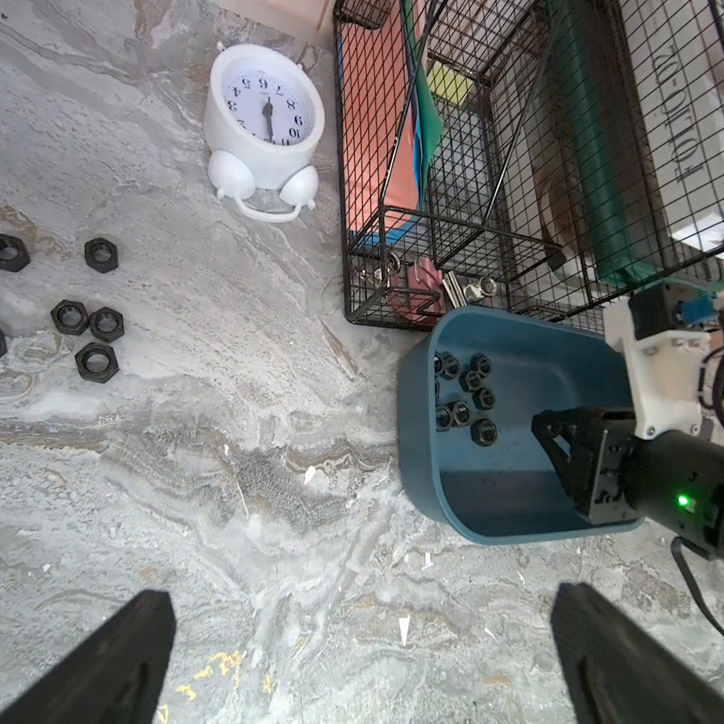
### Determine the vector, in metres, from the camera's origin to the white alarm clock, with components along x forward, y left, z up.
(0.310, 0.077, 0.192)

